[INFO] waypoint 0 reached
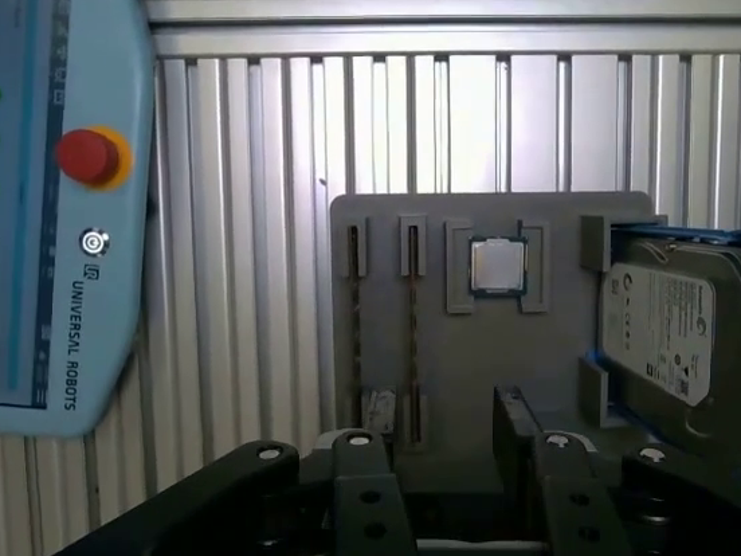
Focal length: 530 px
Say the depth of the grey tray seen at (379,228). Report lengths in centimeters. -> The photo places the grey tray seen at (379,228) at a depth of 33.6 cm.
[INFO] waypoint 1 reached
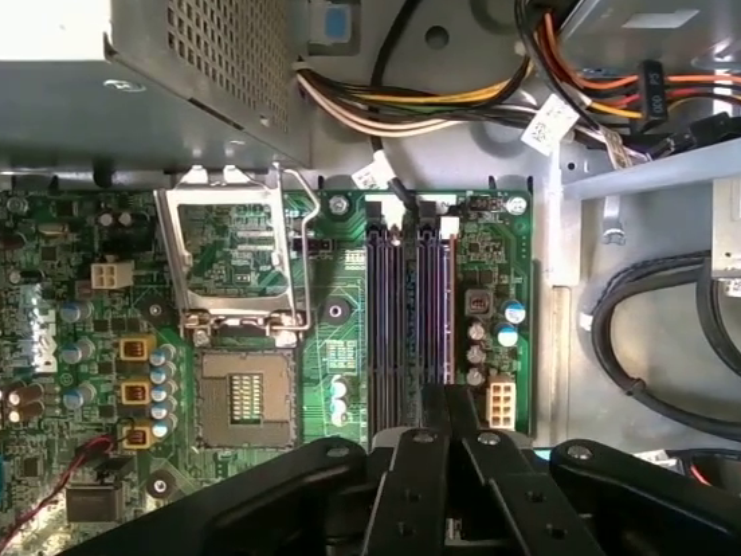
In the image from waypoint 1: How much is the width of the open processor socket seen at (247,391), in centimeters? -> The estimated width of the open processor socket seen at (247,391) is 3.9 cm.
